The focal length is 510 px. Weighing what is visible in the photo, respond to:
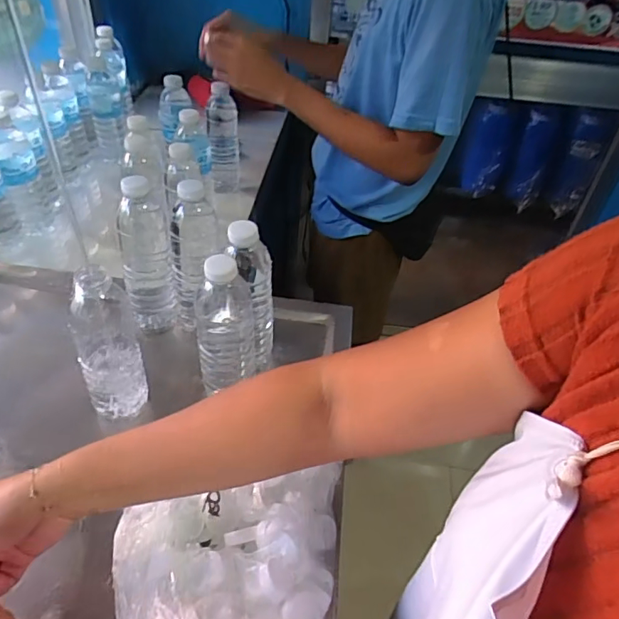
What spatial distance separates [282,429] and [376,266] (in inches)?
27.67

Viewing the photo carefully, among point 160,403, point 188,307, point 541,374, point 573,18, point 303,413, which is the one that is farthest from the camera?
point 573,18

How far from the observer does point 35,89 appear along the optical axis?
35.50 inches

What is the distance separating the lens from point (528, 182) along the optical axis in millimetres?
2454

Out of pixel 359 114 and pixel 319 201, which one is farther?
pixel 319 201

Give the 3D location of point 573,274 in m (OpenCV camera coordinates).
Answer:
(0.141, -0.019, 0.271)

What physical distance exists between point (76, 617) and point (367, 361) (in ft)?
1.161

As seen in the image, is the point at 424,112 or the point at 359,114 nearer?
the point at 424,112

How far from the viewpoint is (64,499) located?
384mm

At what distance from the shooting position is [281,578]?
1.337 feet

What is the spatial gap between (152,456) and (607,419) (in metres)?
0.308

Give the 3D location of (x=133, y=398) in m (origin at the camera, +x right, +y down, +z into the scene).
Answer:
(-0.197, 0.099, 0.567)

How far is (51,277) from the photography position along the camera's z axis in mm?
749

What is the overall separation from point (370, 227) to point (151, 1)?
817 mm

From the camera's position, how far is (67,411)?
926 mm

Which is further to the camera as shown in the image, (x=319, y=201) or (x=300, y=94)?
(x=319, y=201)

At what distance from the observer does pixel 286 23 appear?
1275 millimetres

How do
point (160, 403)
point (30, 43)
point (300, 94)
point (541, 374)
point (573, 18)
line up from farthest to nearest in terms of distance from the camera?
point (573, 18), point (30, 43), point (300, 94), point (160, 403), point (541, 374)

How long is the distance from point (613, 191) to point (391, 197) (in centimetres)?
95.5

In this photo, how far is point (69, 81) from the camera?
0.973 meters

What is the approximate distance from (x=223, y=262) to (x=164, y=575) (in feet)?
0.897

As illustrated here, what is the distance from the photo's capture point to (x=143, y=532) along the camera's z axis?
44.2cm

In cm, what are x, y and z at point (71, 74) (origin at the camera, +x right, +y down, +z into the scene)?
(-46.3, -45.7, 98.8)
